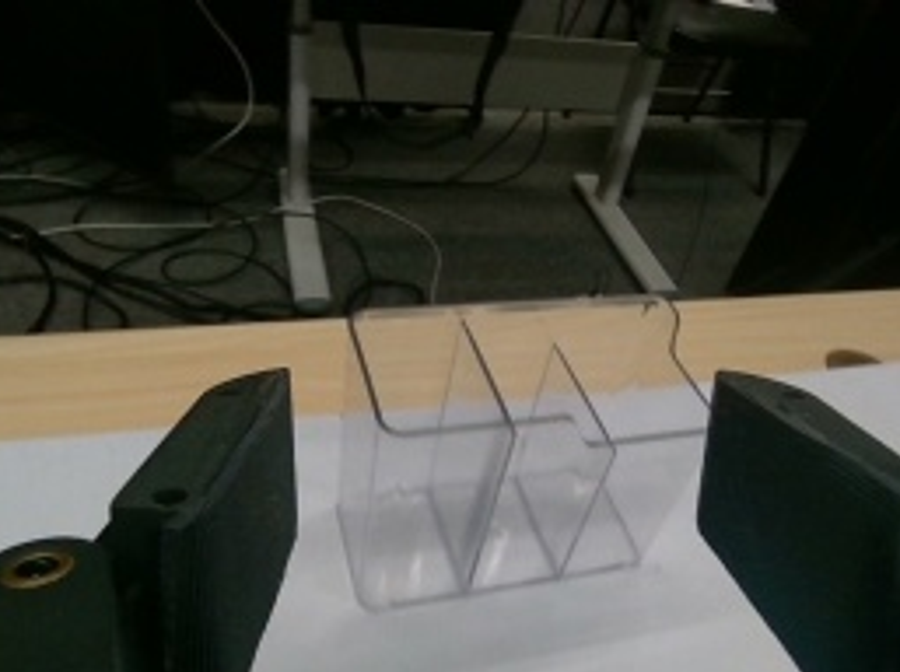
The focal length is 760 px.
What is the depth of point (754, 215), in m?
1.96
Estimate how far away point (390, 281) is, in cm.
153.3
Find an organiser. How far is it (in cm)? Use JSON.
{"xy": [509, 439], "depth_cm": 24.2}
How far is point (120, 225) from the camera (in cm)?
153.2
